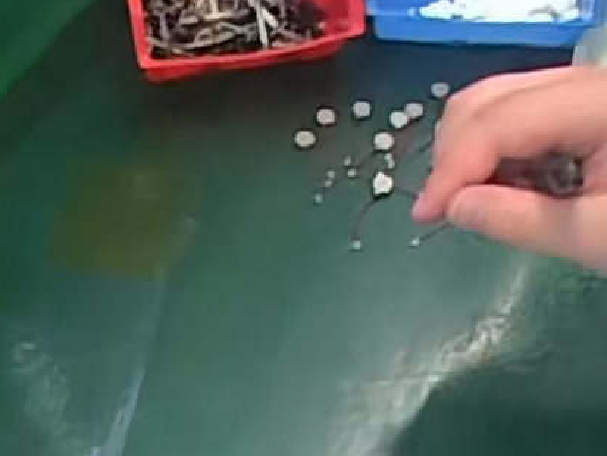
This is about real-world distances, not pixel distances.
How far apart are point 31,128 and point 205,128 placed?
9.2 cm

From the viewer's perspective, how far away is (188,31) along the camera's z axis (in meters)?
0.59

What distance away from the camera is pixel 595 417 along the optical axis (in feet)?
1.49

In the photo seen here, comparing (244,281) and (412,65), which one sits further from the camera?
(412,65)

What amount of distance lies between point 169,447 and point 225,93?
0.21 meters

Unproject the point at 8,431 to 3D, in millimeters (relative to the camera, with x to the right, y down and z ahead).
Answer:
(-130, 90, 442)

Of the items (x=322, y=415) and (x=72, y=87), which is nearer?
(x=322, y=415)

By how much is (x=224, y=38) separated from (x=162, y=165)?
0.312ft

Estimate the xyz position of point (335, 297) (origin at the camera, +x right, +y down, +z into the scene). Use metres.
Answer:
(0.014, 0.032, 0.482)

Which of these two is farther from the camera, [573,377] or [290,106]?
[290,106]

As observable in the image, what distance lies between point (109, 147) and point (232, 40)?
0.10 metres

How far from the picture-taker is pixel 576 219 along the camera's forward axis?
35.1 cm

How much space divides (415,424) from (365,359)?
3.6 centimetres

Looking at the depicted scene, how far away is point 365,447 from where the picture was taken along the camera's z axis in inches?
17.49

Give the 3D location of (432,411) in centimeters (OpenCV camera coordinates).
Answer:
(5.5, 7.9, 45.5)

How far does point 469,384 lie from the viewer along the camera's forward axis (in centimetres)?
46.0

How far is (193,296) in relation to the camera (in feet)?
1.58

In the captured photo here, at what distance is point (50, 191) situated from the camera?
518mm

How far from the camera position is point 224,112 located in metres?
0.56

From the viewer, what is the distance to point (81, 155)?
531 mm
